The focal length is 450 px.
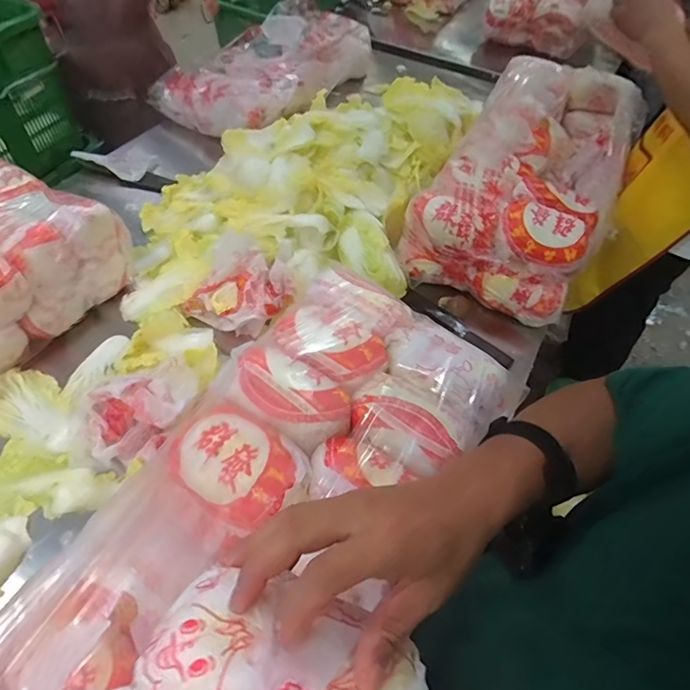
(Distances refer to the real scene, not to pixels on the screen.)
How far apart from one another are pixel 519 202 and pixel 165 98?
3.184 ft

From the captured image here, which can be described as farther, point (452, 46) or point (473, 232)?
point (452, 46)

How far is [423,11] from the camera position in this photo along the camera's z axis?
1.598 meters

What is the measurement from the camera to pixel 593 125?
108.4 cm

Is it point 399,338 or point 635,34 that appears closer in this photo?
point 399,338

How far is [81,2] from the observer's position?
118.3 centimetres

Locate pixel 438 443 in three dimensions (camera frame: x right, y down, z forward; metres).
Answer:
(0.111, 0.117, 0.542)

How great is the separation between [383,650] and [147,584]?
38.9cm

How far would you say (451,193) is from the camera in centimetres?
83.6

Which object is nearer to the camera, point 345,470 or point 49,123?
point 345,470

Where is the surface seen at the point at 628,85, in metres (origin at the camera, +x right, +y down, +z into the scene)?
(0.619, -0.567, 0.993)

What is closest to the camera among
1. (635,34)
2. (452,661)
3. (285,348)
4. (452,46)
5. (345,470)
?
(452,661)

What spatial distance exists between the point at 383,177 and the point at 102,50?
93.6 cm

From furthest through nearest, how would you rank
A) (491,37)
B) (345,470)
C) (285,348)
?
(491,37)
(285,348)
(345,470)

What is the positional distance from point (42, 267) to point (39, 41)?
0.752 meters

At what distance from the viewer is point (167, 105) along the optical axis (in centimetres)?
121.9

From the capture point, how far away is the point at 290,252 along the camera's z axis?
85.4 centimetres

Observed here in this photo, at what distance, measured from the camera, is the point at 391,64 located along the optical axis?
58.01 inches

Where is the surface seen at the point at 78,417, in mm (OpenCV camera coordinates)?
(-399, 108, 680)

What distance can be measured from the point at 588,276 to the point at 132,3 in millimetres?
1397

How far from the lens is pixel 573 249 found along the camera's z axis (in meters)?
0.768

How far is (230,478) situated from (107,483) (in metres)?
0.288

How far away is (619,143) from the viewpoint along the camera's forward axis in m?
0.990
